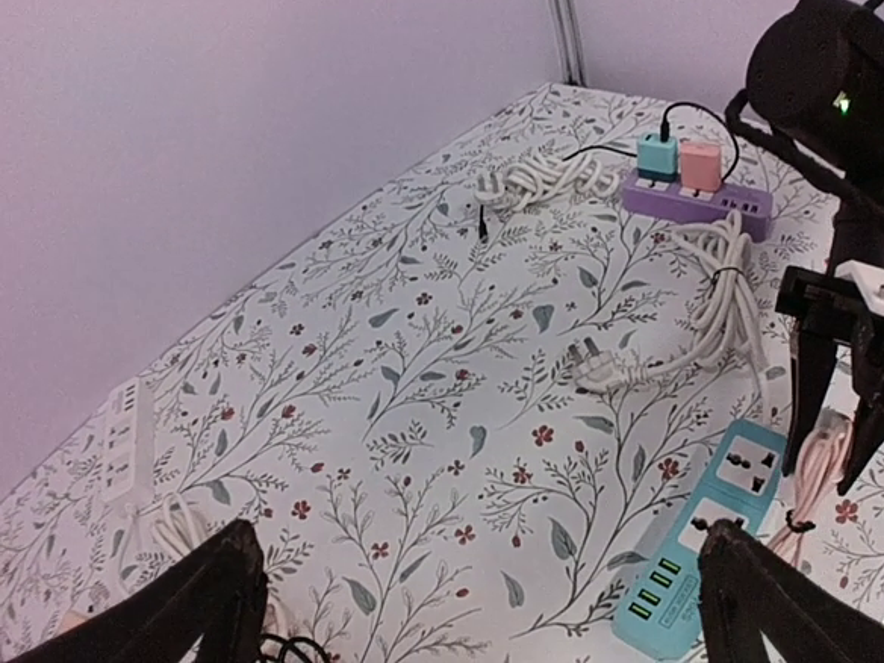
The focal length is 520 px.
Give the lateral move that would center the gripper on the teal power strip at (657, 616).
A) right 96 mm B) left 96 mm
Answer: A) right 96 mm
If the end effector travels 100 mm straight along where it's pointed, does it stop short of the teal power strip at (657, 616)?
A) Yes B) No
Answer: B) No
